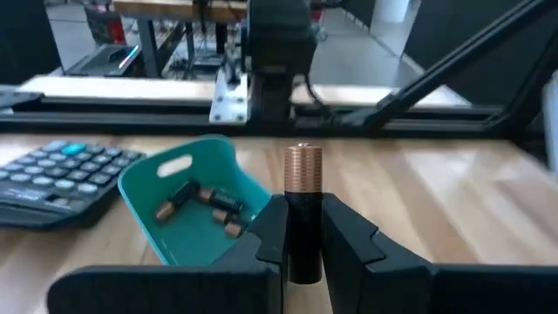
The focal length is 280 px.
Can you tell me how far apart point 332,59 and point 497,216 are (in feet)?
10.172

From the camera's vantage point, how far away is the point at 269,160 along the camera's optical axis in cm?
34.4

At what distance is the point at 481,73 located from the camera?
42.9 centimetres

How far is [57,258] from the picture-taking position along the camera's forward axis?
223 millimetres

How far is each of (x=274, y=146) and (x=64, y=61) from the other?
283.2 cm

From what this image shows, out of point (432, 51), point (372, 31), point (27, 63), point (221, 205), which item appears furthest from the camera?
point (372, 31)

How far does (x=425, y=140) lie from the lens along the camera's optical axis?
1.325 feet

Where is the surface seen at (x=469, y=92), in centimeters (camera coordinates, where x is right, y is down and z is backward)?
(31.9, -11.5, -47.4)

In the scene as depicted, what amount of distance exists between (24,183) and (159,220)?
11.7 cm

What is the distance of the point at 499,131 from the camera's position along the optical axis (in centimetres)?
41.2

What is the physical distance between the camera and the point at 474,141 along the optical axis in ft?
1.356

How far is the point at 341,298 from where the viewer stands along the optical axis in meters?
0.078

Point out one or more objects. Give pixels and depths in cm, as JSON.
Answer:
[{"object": "battery", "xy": [303, 170], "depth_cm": 9.6}, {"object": "teal tray", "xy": [188, 209], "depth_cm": 27.2}]

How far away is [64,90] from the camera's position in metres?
0.440

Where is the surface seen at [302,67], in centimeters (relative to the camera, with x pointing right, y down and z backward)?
(2.6, -11.0, -33.7)

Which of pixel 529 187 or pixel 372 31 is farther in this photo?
pixel 372 31

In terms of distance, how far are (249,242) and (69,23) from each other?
160.38 inches

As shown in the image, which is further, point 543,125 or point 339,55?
point 339,55
